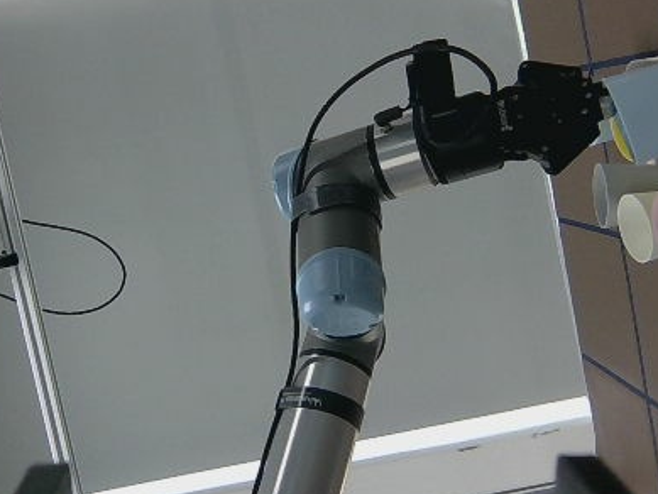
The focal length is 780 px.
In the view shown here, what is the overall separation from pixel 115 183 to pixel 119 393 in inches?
27.53

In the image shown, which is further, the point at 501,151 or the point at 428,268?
the point at 428,268

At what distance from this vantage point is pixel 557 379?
2.66m

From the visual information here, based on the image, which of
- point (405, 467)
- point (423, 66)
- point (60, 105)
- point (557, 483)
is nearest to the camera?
point (557, 483)

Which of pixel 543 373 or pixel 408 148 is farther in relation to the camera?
pixel 543 373

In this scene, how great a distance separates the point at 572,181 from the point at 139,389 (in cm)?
177.0

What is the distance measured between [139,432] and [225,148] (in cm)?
99.0

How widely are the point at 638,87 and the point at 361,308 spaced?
30.8 centimetres

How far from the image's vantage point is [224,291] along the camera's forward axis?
256.6 cm

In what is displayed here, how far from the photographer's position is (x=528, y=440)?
2.63 meters

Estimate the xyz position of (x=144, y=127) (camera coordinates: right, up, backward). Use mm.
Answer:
(-599, 387, -2486)

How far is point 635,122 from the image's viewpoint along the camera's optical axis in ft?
2.27

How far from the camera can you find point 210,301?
101.11 inches

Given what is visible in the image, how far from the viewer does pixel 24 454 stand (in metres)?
2.56

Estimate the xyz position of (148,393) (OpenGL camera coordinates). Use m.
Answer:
(-0.602, -0.486, -2.598)

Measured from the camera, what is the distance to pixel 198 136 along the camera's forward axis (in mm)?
2499

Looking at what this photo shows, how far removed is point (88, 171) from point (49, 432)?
1.32 m

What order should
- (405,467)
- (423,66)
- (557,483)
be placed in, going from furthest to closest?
1. (405,467)
2. (423,66)
3. (557,483)

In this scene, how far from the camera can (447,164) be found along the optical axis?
0.71 m

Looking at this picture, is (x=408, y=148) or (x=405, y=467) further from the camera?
(x=405, y=467)

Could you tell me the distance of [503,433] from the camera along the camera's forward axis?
2637 mm

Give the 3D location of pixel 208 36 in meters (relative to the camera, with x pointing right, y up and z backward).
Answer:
(-0.385, 0.678, -2.459)

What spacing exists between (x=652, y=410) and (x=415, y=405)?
1.50 meters
